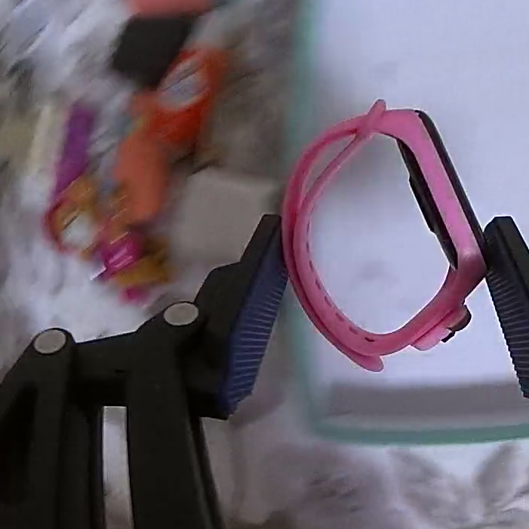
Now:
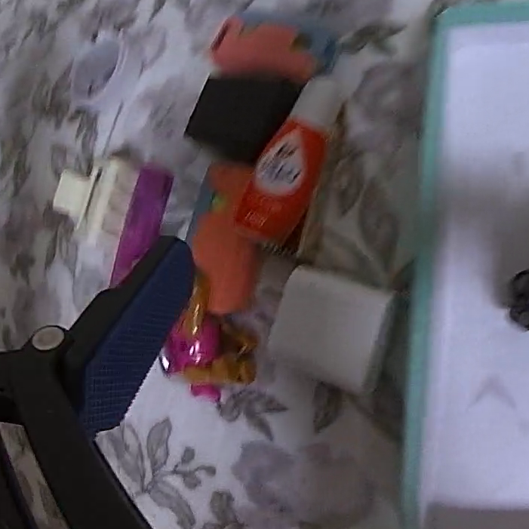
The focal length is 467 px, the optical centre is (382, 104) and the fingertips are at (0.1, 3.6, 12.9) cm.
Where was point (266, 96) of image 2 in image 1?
[170, 32]
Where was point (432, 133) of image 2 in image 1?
[311, 51]
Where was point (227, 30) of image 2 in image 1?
out of view
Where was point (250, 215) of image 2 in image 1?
[158, 129]
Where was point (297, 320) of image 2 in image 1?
[202, 218]
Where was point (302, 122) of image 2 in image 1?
[199, 48]
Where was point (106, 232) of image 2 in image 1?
[43, 169]
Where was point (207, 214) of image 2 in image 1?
[127, 138]
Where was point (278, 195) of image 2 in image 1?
[179, 113]
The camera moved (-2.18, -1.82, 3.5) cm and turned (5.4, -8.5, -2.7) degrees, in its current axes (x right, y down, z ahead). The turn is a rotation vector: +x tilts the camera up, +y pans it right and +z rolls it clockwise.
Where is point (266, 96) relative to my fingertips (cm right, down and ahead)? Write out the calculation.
In image 1: (170, 32)
Lens distortion: too large to triangulate
Depth ~ 21.5 cm
Right of the camera = (x - centre x) * depth / focal length = (266 - 382) * 21.5 / 467 = -5.3 cm
Down from the camera = (y - centre y) * depth / focal length = (96 - 104) * 21.5 / 467 = -0.4 cm
Offset = (right, down, depth) - fingertips = (-5.3, -0.4, 21.5) - (0.1, 3.6, 12.9) = (-5.4, -4.0, 8.6) cm
Between the fingers? no
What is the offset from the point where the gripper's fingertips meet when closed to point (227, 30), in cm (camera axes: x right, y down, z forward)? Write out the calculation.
In image 1: out of view, so can't triangulate
Depth ~ 25.6 cm
Right of the camera ~ -8.9 cm
Down from the camera ~ -4.3 cm
Offset = (right, down, depth) - fingertips = (-8.9, -4.3, 25.6) - (0.1, 3.6, 12.9) = (-9.0, -7.9, 12.7) cm
Between the fingers? no
